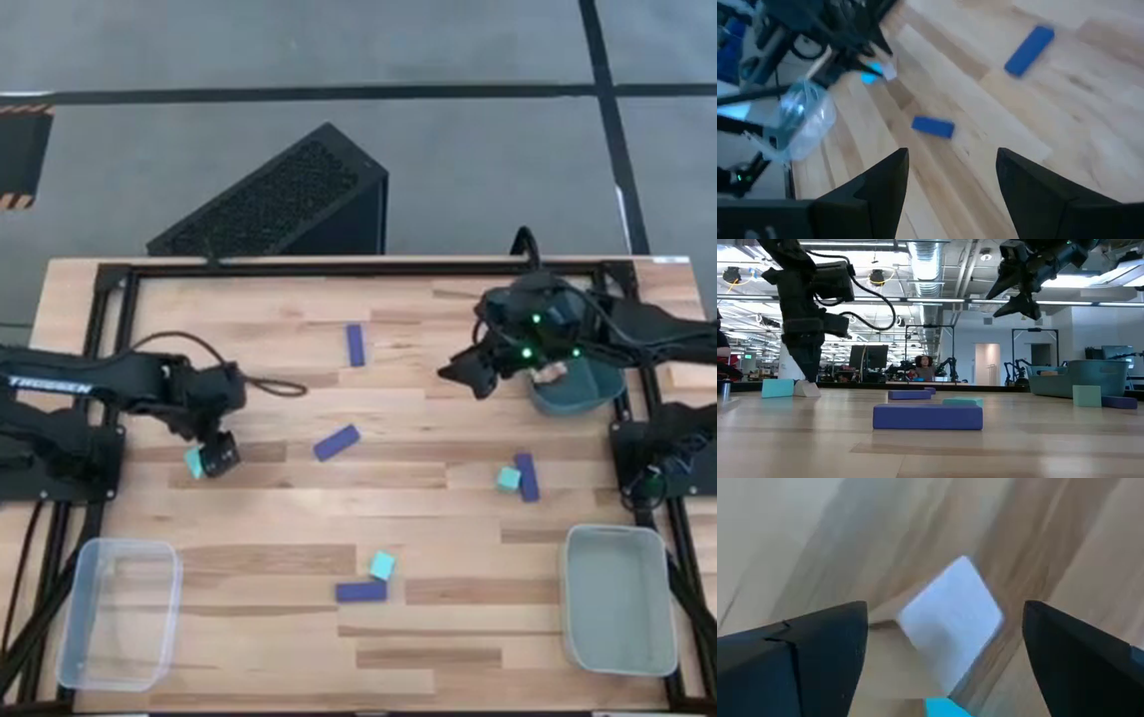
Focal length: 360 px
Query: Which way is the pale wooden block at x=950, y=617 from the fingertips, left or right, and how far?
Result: Right by 0.002m
